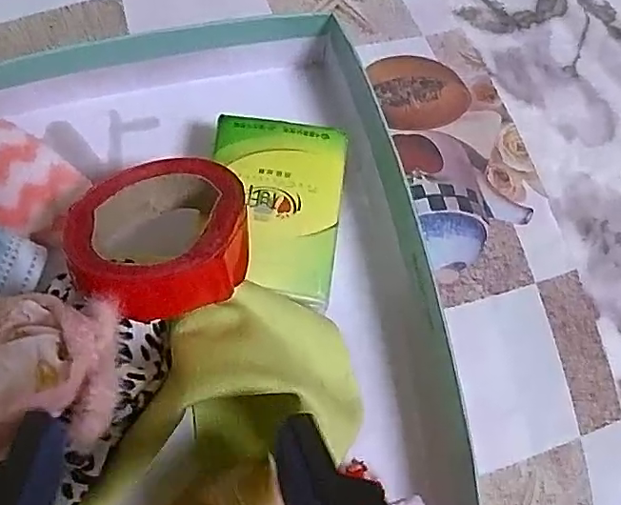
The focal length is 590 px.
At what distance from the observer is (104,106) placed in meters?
0.224

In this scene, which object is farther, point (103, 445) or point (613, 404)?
point (613, 404)

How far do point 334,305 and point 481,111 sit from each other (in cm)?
11.1

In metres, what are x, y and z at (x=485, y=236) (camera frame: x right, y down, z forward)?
(0.070, -0.006, 0.224)

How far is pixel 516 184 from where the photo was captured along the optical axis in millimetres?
233

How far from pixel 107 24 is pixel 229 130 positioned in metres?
0.101

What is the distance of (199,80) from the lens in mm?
233

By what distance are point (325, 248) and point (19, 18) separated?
189 mm

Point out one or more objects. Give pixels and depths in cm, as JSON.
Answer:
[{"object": "pink zigzag cloth", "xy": [10, 164], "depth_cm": 18.2}, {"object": "yellow-green cloth", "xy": [268, 353], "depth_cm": 14.7}, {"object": "red tape roll", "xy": [152, 239], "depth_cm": 16.7}, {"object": "green tissue pack", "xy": [286, 192], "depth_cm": 19.1}]

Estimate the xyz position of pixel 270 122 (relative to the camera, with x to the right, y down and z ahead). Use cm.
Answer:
(-1.3, -4.5, 20.2)

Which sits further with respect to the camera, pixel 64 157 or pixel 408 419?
pixel 64 157

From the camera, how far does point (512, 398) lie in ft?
0.664

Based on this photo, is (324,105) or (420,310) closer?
(420,310)

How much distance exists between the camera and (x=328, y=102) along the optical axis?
0.766 ft

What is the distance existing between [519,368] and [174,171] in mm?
142

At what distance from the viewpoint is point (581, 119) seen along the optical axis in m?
0.253

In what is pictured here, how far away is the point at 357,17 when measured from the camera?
0.259m

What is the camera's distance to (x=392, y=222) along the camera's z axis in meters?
0.204
